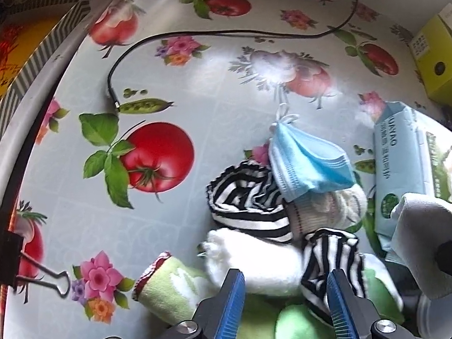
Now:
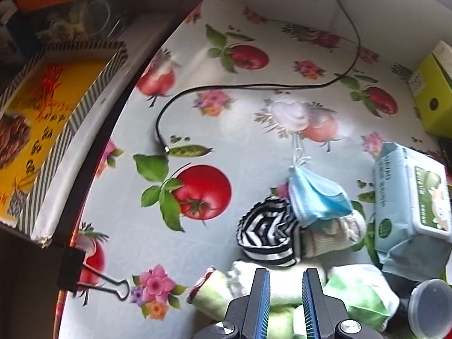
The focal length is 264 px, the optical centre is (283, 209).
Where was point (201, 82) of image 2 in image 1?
[167, 29]
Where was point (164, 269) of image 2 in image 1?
[108, 258]
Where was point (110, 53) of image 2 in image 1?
[70, 5]
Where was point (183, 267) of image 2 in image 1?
[131, 255]
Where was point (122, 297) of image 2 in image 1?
[62, 294]
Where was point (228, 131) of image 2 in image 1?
[195, 81]
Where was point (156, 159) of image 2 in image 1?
[105, 118]
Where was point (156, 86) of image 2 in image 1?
[113, 34]
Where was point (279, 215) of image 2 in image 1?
[257, 185]
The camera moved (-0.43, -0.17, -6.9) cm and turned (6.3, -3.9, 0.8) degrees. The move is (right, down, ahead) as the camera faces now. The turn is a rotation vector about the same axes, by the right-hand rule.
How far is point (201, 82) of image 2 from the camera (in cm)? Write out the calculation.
Same point in image 1: (167, 29)
Lens distortion: too large to triangulate
Depth ≈ 33.8 cm
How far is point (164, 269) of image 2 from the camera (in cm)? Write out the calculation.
Same point in image 1: (108, 258)
Lens distortion: too large to triangulate
Depth ≈ 24.8 cm
